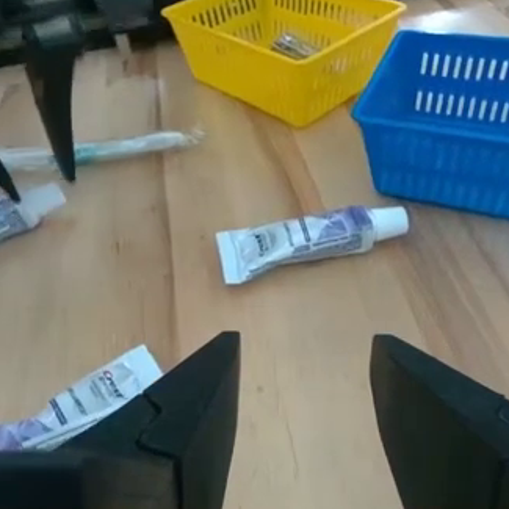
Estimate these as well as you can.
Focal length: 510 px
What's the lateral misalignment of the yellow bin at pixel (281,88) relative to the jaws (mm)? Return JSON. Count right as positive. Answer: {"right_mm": -3}
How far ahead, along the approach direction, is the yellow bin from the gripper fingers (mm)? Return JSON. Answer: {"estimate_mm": 264}
